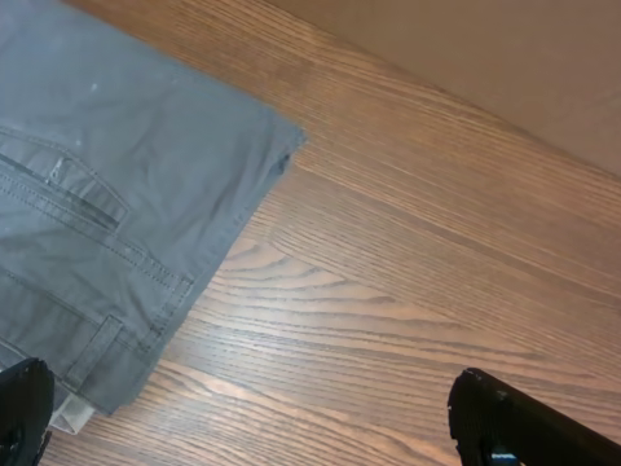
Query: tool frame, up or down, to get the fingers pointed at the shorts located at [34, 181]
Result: It's down in the gripper's frame.
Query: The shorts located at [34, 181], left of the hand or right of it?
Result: left
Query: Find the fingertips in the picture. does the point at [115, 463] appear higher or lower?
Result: The point at [115, 463] is lower in the picture.
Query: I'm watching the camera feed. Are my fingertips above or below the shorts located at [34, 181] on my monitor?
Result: The fingertips appear below the shorts located at [34, 181] in the frame.
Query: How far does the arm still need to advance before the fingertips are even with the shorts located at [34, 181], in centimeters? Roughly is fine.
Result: The shorts located at [34, 181]: 21 centimeters.
